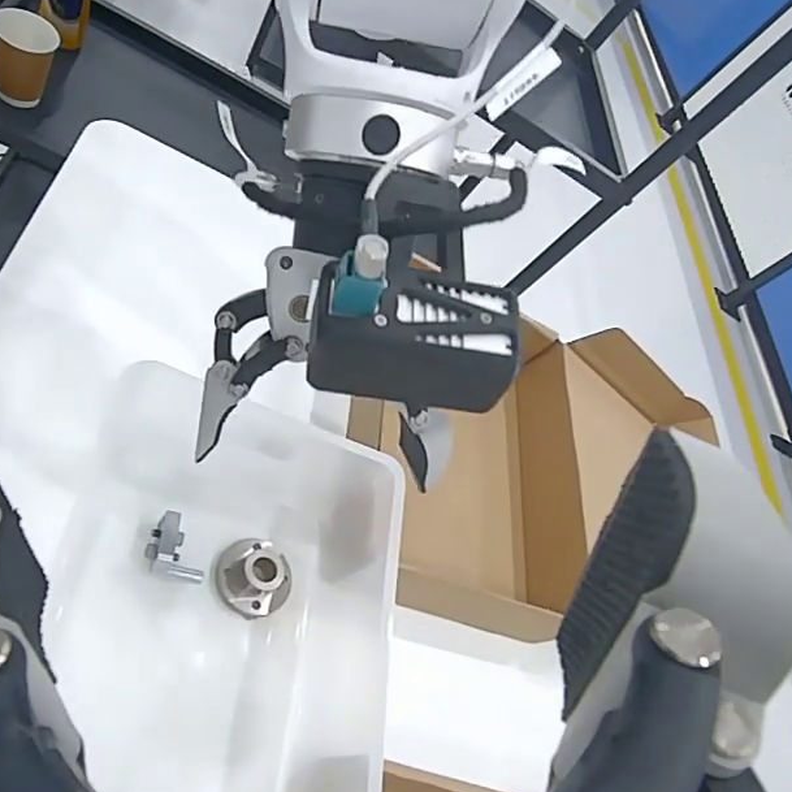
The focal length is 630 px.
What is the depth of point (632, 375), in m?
0.688
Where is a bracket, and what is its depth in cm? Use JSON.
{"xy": [171, 550], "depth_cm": 40.3}
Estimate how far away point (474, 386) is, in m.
0.202
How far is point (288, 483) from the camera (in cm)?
47.6
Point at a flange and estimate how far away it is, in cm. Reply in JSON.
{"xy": [254, 576], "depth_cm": 41.5}
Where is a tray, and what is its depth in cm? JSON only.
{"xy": [316, 717], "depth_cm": 39.7}
